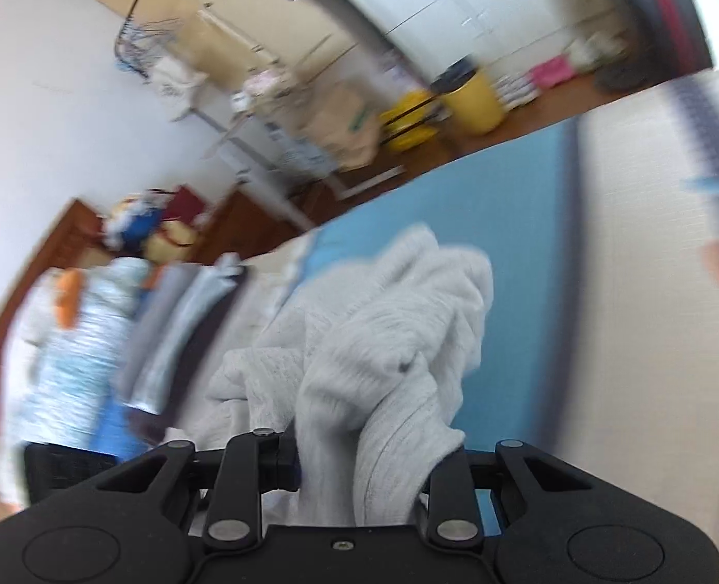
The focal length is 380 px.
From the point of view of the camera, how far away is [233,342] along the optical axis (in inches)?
25.85

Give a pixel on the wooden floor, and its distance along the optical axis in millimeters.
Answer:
(451, 148), 1453 millimeters

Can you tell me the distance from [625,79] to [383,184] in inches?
45.85

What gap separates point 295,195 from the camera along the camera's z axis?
2.032m

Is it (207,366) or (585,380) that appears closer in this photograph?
(585,380)

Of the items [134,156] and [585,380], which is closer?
[585,380]

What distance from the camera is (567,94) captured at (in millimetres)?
1188

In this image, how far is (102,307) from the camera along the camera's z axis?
77.7 cm

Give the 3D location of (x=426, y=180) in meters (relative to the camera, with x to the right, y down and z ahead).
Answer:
(0.106, -0.177, 0.588)

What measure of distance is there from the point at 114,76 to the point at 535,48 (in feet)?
6.624

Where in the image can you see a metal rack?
(245, 122)

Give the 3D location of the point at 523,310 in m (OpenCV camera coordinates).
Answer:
(0.142, 0.014, 0.313)

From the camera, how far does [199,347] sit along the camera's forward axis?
0.615 m

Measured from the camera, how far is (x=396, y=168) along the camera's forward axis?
1.648m

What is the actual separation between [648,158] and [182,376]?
70.8 cm

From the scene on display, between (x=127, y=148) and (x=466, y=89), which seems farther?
(x=127, y=148)

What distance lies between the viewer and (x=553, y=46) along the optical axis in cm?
128.2

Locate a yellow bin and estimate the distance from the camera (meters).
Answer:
[472,102], 1.296 meters

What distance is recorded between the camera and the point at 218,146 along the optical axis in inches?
53.99

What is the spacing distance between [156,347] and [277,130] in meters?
1.365
